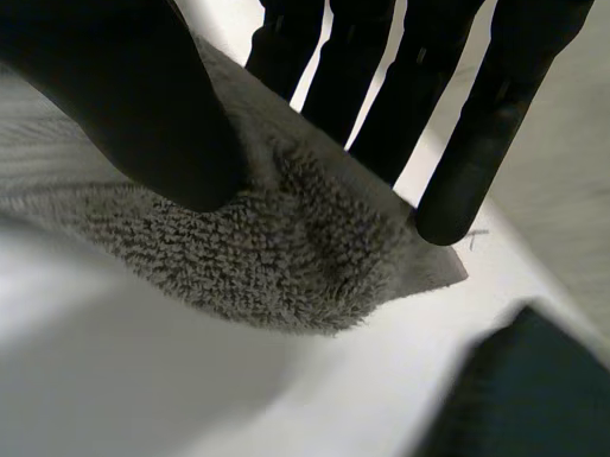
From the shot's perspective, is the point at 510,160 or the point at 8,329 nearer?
the point at 8,329

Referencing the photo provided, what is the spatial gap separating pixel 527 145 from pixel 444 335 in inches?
12.02

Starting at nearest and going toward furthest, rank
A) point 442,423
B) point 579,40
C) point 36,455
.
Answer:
1. point 36,455
2. point 442,423
3. point 579,40

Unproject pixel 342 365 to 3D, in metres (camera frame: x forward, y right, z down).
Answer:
(0.243, 0.019, 0.071)

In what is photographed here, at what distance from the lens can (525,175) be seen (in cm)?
53.4

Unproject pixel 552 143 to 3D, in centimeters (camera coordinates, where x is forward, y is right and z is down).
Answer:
(51.0, 27.0, -9.3)

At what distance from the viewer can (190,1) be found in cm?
37.5

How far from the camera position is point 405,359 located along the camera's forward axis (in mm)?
279

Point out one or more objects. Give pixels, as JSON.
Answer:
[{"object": "dark cloth", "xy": [541, 425]}]

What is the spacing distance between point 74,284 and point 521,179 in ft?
1.637

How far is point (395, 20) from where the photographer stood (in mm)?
566

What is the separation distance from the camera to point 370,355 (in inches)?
10.30

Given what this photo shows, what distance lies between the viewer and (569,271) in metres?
0.537

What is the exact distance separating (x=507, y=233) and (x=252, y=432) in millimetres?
429

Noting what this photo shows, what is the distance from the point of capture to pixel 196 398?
0.604 feet

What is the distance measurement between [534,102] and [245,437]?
477 millimetres

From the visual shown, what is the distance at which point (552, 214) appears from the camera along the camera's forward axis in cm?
53.0

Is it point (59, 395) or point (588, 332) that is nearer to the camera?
point (59, 395)
